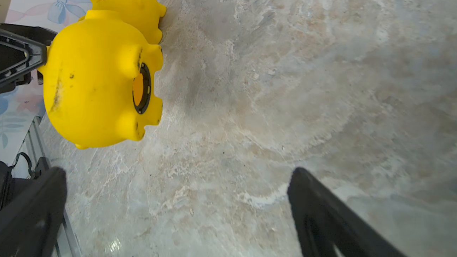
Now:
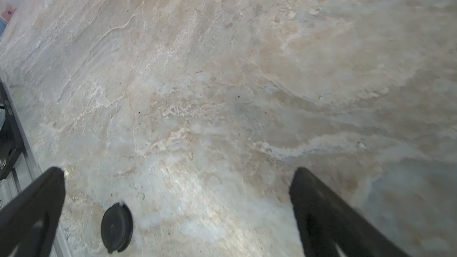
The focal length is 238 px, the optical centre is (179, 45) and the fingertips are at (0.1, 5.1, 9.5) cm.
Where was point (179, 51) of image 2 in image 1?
[177, 116]
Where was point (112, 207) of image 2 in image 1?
out of view
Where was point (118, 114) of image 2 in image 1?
[135, 178]
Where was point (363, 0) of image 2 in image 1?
[305, 59]
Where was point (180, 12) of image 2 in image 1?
[176, 81]
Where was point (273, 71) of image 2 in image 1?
[247, 127]
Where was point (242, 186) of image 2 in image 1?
[232, 237]
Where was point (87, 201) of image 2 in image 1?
out of view
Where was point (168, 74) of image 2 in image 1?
[170, 137]
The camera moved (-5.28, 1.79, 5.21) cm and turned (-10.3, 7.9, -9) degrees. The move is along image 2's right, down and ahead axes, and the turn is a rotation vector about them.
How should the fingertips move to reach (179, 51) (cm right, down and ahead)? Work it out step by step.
Same point in image 1: (177, 116)
Lens distortion: small
Without the rotation = (177, 116) rotated by (10.3, -7.9, 9) degrees = (137, 68)
Parallax in x = 137 - 179 = -42 px
Pixels from centre = 137 - 179 = -42 px
Depth = (focal length * move right - pixels from centre * move ahead) / parallax = (238 * (-5.28) - (-42) * 5.21) / (-42) = (-1256.64 - (-218.82)) / (-42) = -1037.82 / (-42) = 24.7 cm
Right of the camera = (x - centre x) * depth / focal length = (179 - 179) * 24.7 / 238 = 0.0 cm
Down from the camera = (y - centre y) * depth / focal length = (51 - 45) * 24.7 / 238 = 0.6 cm
Offset = (right, down, depth) - fingertips = (0.0, 0.6, 24.7) - (0.1, 5.1, 9.5) = (-0.1, -4.5, 15.2) cm
Between the fingers? no
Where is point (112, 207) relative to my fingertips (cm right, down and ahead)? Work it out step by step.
Same point in image 1: out of view, so can't triangulate
Depth by eye: about 22.5 cm
Right of the camera: about -6.3 cm
Down from the camera: about 14.3 cm
Offset = (right, down, depth) - fingertips = (-6.3, 14.3, 22.5) - (0.1, 5.1, 9.5) = (-6.4, 9.2, 13.0) cm
Between the fingers? no
